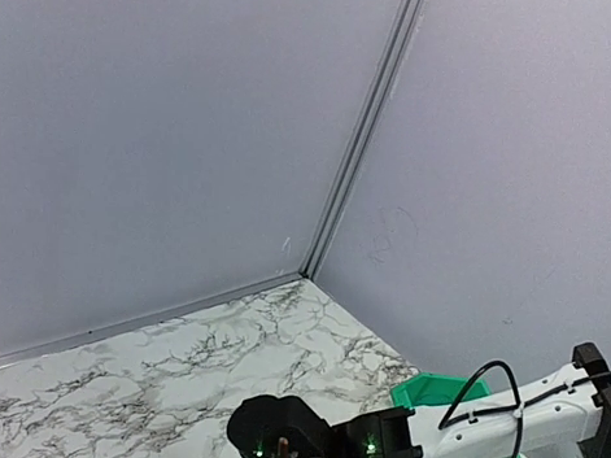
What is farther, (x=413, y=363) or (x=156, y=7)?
(x=413, y=363)

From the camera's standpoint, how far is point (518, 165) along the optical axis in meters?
0.719

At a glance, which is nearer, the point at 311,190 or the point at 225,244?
the point at 225,244

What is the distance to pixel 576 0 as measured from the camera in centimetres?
59.3

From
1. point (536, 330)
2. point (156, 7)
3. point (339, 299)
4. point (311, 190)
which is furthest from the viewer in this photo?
point (339, 299)

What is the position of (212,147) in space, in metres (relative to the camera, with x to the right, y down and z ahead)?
(-0.141, -0.125, 0.651)

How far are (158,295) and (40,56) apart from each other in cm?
45.9

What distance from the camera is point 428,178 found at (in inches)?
33.09

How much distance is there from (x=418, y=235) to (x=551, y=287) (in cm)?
28.9

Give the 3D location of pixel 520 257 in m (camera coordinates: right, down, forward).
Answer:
(0.393, 0.048, 0.734)

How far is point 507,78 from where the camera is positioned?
2.317 ft

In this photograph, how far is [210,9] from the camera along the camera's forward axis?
0.518m

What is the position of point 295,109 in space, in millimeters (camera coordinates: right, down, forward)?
(-17, -206, 738)

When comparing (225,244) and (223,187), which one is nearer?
(223,187)

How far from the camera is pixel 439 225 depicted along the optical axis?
2.754ft

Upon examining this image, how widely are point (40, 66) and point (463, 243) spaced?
74.8cm

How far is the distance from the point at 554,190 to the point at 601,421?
18.69 inches

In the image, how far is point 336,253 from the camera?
1.017 meters

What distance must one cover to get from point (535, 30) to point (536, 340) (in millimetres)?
560

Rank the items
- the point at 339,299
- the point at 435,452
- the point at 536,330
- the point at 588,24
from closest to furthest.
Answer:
the point at 435,452
the point at 588,24
the point at 536,330
the point at 339,299

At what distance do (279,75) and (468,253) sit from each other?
0.476m

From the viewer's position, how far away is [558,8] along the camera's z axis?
618mm

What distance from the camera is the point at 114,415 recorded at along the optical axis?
525 millimetres
